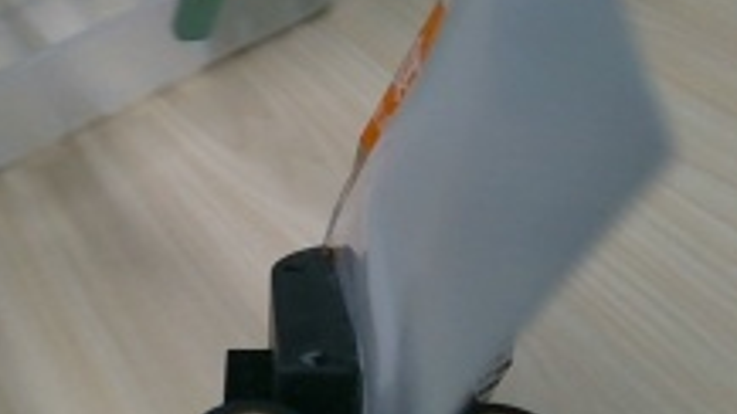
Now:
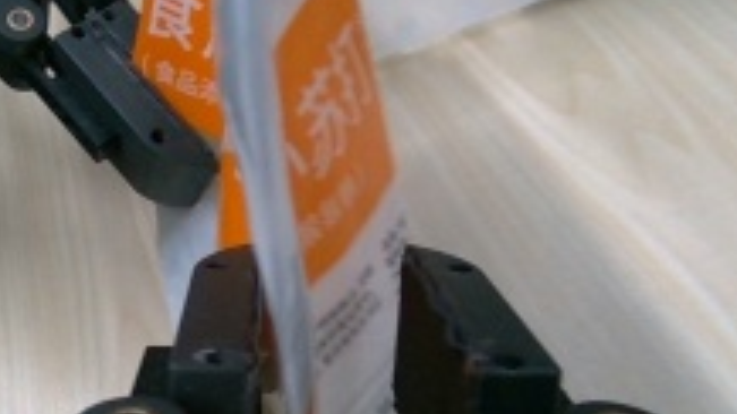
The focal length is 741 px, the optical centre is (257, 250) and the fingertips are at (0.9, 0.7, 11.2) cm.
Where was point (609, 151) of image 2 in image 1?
[270, 175]
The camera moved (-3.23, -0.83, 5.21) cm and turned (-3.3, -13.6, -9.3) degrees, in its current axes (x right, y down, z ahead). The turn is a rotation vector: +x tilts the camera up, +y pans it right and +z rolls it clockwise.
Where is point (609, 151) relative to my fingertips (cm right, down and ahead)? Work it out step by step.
In image 1: (270, 175)
Lens distortion: small
Without the rotation = (270, 175) rotated by (3.3, 13.6, 9.3) degrees = (466, 146)
Disparity in x = 466 − 609 = -143 px
Pixels from centre = 466 − 257 = 209 px
Depth = (focal length × move right − pixels from centre × move ahead) / disparity = (741 × (-3.23) − 209 × 5.21) / (-143) = (-2393.43 − 1088.89) / (-143) = -3482.32 / (-143) = 24.4 cm
Right of the camera = (x − centre x) × depth / focal length = (609 − 257) × 24.4 / 741 = 11.6 cm
Down from the camera = (y − centre y) × depth / focal length = (151 − 250) × 24.4 / 741 = -3.3 cm
From the fingertips = (right, down, depth) − fingertips = (11.6, -3.3, 24.4) − (0.9, 0.7, 11.2) = (10.7, -4.0, 13.2) cm
Would closing now pinch that exact spot? no
